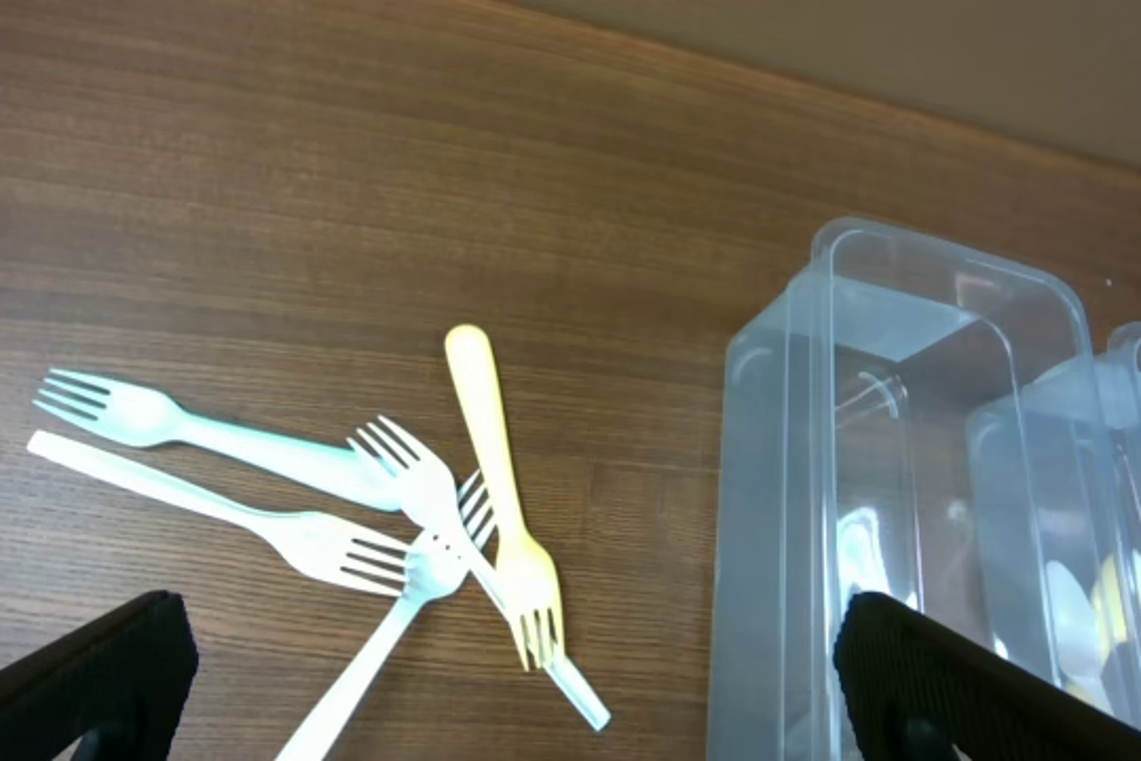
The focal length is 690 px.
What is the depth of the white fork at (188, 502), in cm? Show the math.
Physical size ~ 16.3 cm
Endpoints: (29, 449), (402, 573)
Apparent size = sqrt((402 - 29)**2 + (573 - 449)**2) = 393 px
Distance = focal length * physical size / apparent size = 690 * 16.3 / 393 = 28.6 cm
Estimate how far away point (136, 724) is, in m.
0.083
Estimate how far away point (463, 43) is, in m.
0.406
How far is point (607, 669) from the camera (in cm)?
30.3
